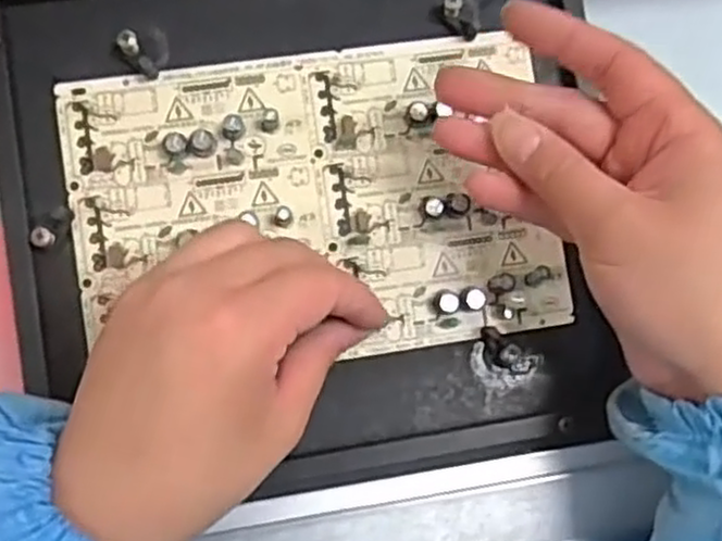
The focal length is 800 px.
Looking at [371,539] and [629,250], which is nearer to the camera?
[629,250]

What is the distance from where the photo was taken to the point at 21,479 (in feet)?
0.882

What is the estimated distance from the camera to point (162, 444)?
26.4 cm

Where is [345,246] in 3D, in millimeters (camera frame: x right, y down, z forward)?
(-7, -11, 352)

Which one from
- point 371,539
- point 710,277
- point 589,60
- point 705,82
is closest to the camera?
point 710,277

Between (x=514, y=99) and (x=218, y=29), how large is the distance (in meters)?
0.140

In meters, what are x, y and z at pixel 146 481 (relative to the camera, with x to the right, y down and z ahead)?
(-0.070, 0.069, 0.265)

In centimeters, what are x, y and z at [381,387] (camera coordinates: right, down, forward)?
(0.9, 5.1, 35.4)

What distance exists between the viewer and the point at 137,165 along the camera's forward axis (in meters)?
0.351

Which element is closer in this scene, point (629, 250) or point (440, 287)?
point (629, 250)

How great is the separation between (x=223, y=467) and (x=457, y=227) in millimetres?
148

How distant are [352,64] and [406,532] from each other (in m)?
0.204

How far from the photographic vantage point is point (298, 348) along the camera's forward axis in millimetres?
312

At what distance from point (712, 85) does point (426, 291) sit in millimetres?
276

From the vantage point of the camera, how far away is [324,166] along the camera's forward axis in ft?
1.166

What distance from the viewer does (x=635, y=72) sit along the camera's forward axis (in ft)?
0.931

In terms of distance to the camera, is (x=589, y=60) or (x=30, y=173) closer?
(x=589, y=60)

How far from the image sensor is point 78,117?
0.351 metres

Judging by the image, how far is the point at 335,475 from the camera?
346 millimetres

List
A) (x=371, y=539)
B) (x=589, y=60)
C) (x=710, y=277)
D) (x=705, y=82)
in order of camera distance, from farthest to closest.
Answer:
(x=705, y=82) > (x=371, y=539) > (x=589, y=60) > (x=710, y=277)

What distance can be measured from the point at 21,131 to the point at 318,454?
0.612ft

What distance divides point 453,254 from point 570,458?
0.102m

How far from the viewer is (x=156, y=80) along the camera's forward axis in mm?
354
